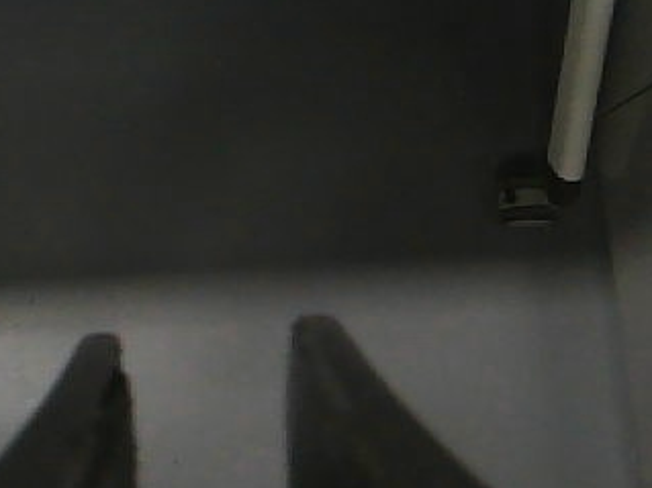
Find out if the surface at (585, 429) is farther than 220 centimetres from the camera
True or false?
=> False.
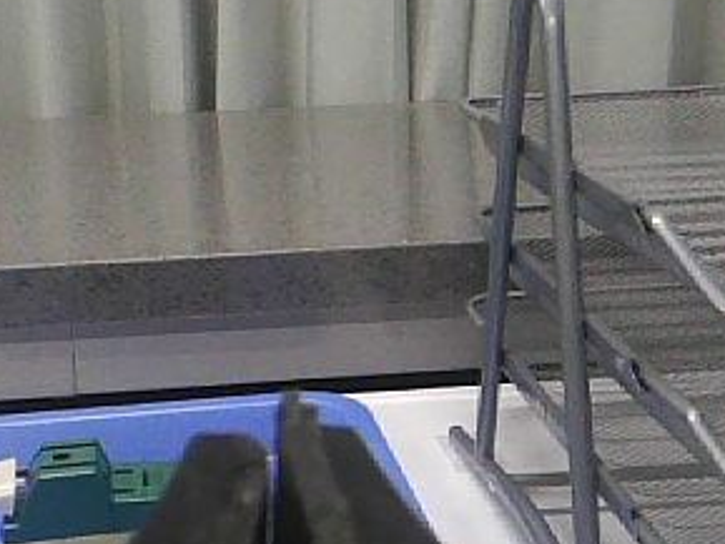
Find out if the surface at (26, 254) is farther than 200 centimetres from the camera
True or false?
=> False.
